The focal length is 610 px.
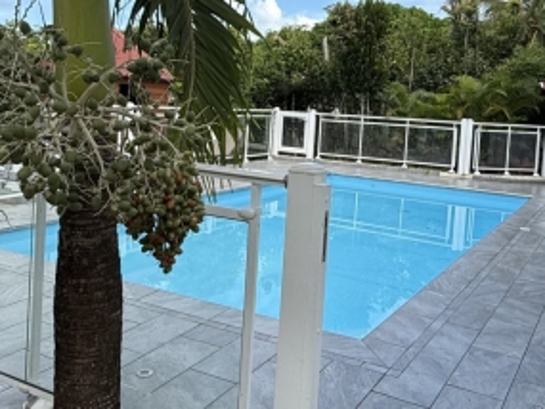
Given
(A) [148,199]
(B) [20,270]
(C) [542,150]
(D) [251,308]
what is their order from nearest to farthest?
(A) [148,199] < (D) [251,308] < (B) [20,270] < (C) [542,150]

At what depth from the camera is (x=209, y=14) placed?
270 cm

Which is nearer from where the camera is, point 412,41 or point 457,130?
point 457,130

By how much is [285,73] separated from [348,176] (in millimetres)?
6258

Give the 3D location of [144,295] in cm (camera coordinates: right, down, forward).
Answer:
(-65, 44, 328)

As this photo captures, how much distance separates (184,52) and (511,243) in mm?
5933

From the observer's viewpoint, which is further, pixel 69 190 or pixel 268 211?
pixel 268 211

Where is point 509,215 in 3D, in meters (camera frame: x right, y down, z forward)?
(3.98, 0.14, 10.14)

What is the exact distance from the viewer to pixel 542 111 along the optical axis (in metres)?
16.5

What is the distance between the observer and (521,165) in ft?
45.0

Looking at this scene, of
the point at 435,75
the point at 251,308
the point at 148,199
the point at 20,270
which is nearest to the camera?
the point at 148,199

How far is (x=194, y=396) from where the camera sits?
110 inches

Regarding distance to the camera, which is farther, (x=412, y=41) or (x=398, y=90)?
(x=412, y=41)

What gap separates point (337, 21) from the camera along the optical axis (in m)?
17.8

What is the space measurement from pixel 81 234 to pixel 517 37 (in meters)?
19.5

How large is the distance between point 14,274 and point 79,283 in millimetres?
1724

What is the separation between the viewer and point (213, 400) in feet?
8.95

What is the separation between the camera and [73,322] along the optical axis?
6.34 ft

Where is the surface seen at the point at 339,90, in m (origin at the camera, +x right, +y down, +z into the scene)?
(2.05, -3.48, 18.14)

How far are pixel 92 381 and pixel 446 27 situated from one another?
68.8ft

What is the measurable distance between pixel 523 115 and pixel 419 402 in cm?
1381

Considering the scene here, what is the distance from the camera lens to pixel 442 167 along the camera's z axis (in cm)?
1439

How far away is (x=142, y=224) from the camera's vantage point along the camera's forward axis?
1616 mm
